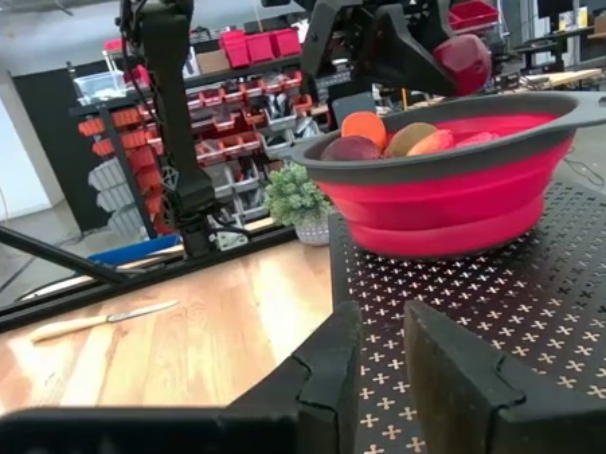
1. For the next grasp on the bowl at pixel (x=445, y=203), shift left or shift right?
Right.
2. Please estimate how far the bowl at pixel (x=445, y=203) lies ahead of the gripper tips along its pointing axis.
142 millimetres.
